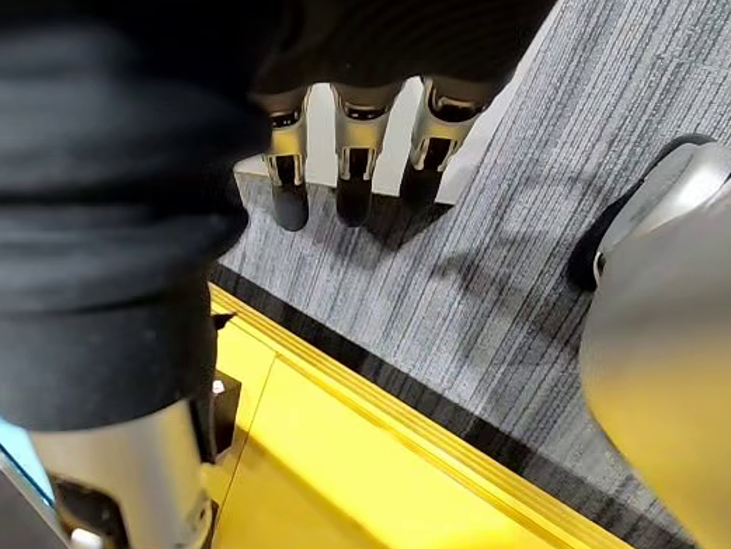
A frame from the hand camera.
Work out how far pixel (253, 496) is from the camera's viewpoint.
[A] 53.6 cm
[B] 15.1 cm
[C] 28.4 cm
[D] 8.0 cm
A
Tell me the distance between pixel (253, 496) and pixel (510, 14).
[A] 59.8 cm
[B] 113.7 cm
A
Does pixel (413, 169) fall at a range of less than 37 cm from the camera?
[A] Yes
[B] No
A
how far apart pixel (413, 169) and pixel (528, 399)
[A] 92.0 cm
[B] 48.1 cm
B
